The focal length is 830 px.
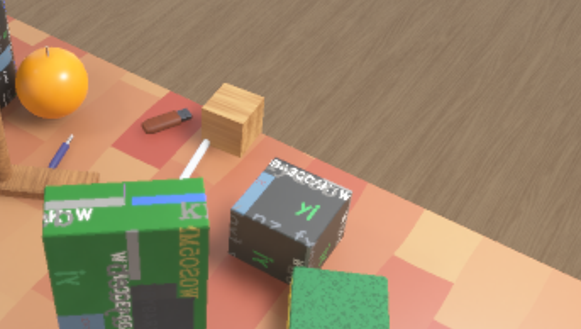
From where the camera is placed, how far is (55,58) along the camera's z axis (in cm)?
71.5

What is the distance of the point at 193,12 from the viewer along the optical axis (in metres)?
2.367

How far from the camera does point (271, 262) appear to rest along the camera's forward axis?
0.632 m

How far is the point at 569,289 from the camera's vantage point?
2.180ft

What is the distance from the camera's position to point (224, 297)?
2.051 feet
